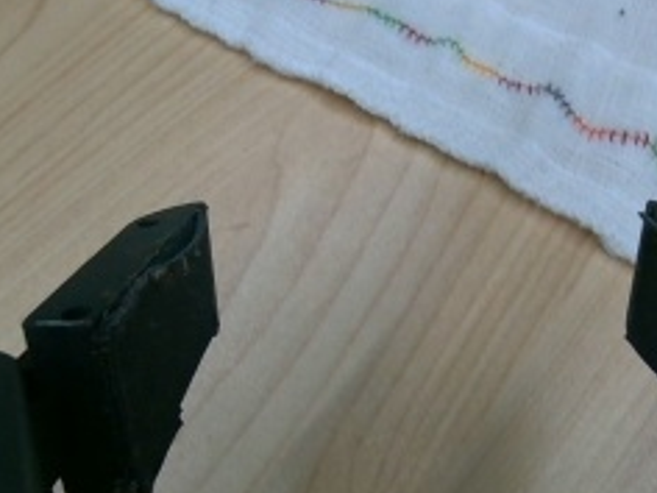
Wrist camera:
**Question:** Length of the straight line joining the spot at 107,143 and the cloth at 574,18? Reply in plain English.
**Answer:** The estimated distance from the cloth at 574,18 to the spot at 107,143 is 0.141m.

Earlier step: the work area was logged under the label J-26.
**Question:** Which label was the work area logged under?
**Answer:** The work area was logged under the label J-26.

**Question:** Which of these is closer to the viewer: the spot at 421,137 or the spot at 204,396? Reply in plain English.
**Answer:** Depth-wise, of the spot at 421,137 and the spot at 204,396, the nearer is the spot at 204,396.

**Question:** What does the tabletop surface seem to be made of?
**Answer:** Wood or wood-look laminate

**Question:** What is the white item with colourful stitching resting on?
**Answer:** The white cloth is lying on the light brown wooden surface.

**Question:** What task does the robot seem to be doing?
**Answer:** Possibly reaching to grasp or fold a cloth

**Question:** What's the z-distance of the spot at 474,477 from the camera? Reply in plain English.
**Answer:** Measured from the camera, the spot at 474,477 is 0.121m away.

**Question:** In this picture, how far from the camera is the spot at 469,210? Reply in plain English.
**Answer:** The spot at 469,210 is at a depth of 0.150m.

